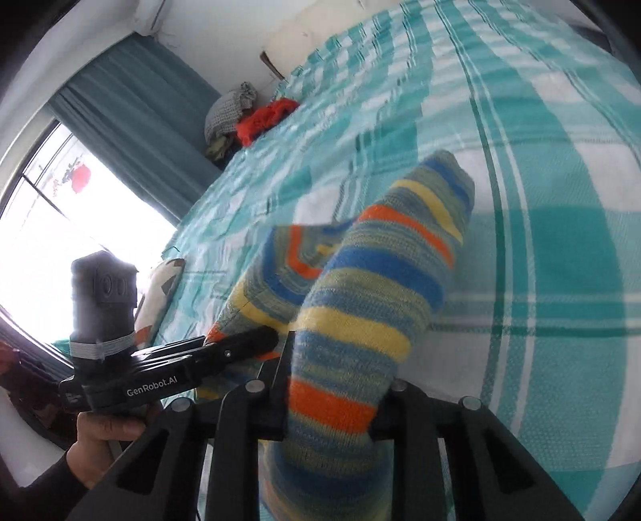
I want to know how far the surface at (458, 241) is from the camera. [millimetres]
104 millimetres.

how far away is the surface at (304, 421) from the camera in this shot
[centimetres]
7.1 centimetres.

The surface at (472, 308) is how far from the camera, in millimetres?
127 millimetres.

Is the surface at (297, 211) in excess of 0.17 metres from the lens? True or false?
True.

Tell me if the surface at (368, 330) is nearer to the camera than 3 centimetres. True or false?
False.

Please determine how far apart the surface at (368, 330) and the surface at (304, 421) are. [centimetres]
3.8 centimetres.

